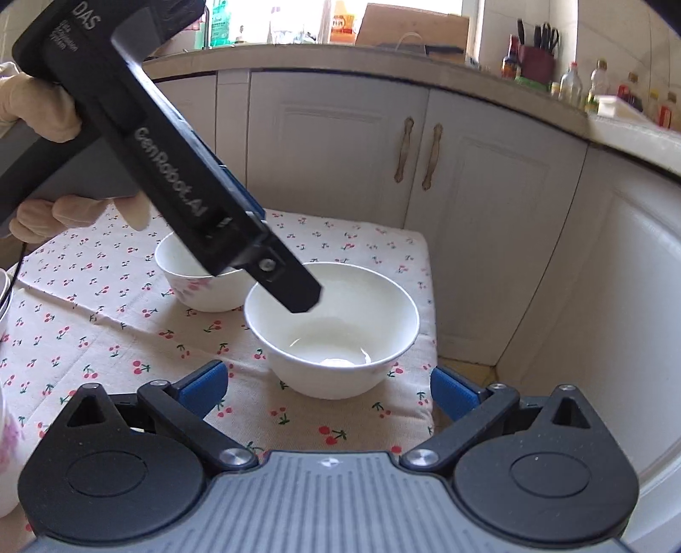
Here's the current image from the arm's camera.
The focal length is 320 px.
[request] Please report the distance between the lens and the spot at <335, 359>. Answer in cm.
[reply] ~23.5 cm
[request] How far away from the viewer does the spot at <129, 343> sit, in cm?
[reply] ~22.4 cm
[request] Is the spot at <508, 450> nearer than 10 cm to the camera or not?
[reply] yes
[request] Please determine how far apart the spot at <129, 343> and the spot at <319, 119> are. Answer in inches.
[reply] ~22.4 in
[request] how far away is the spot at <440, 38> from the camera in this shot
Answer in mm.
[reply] ~718 mm
